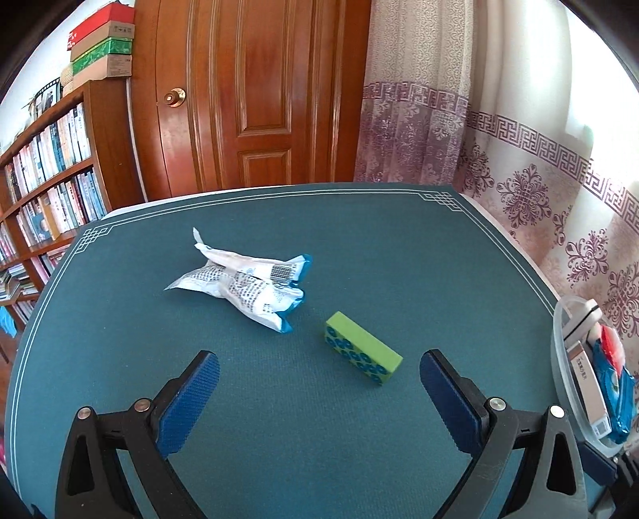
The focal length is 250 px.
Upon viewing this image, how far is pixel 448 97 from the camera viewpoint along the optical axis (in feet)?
1.095

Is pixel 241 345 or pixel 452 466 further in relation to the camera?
pixel 241 345

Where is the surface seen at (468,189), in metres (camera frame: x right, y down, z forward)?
(0.339, -0.212, 0.467)

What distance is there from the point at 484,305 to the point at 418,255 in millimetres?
98

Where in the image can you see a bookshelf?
(48, 180)

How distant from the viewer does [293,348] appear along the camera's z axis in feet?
0.598

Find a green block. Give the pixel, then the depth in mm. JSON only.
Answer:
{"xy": [362, 353], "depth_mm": 157}

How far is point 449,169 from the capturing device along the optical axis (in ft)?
1.413

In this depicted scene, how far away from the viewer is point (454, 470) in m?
0.114

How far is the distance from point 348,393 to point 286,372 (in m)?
0.046

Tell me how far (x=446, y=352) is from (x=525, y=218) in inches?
16.62

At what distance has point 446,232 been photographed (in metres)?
0.319

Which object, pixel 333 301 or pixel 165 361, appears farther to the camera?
pixel 333 301

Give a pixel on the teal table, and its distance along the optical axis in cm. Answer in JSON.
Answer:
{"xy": [360, 240], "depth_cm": 28.7}

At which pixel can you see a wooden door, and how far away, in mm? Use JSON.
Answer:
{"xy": [260, 100], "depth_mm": 636}

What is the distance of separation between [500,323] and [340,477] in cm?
21.3

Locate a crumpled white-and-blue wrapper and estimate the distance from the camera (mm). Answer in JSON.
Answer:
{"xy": [248, 287], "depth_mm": 173}

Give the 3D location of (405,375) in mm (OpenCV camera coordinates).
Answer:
(64, 72, 170)

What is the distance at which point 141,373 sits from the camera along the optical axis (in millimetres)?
149

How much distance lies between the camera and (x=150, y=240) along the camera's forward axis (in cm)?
26.6

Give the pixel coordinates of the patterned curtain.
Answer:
(559, 180)

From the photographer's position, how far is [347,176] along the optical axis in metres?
0.889

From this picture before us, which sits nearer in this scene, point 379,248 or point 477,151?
point 379,248
